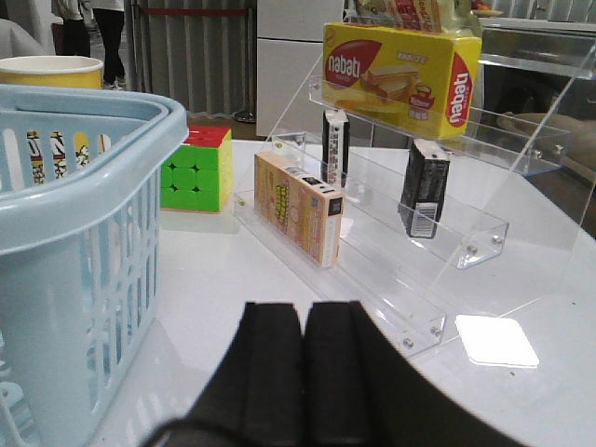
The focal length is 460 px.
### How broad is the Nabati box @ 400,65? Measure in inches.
Close to 3.5 inches.

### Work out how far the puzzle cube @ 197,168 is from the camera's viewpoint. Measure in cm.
Around 57.8 centimeters.

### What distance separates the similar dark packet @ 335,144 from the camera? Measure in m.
0.489 meters.

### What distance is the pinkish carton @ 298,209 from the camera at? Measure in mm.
The camera is 498 millimeters from the pinkish carton @ 298,209.

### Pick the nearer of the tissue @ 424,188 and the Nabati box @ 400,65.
That's the tissue.

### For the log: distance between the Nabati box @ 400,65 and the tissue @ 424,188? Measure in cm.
approx 14.2 centimeters

